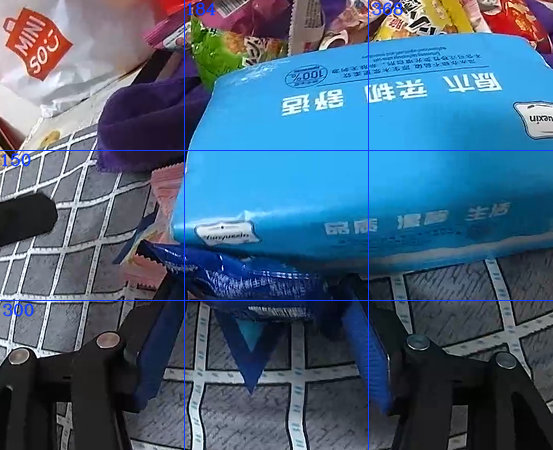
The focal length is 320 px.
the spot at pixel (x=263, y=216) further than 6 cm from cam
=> yep
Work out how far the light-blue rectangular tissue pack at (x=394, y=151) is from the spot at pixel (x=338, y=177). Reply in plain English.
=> Somewhere around 1.8 cm.
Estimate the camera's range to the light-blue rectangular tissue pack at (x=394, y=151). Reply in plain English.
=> It's 8.3 cm away.
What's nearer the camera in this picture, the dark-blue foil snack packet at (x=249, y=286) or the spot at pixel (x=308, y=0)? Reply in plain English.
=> The nearer one is the dark-blue foil snack packet at (x=249, y=286).
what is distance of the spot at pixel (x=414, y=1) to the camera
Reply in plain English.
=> Somewhere near 13.4 cm.
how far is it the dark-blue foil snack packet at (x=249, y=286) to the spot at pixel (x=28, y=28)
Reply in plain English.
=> About 40.5 cm, straight-line.
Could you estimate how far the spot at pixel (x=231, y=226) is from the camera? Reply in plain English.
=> Around 9.2 cm.
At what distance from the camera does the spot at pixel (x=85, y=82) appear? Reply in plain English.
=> It's 32.6 cm away.
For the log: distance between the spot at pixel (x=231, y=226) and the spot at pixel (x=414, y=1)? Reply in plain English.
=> About 16.1 cm, straight-line.
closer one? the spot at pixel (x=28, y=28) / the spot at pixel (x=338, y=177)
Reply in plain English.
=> That would be the spot at pixel (x=338, y=177).
